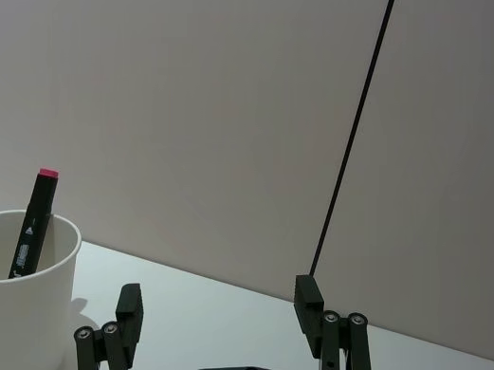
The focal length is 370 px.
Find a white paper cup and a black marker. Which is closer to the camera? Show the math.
White paper cup: at (4, 333), depth ≈ 24.3 cm
Black marker: at (31, 230), depth ≈ 27.6 cm
Comparison: 24.3 < 27.6
Answer: white paper cup
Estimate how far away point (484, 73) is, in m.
0.28
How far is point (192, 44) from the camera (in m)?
0.34
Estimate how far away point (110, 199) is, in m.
0.44
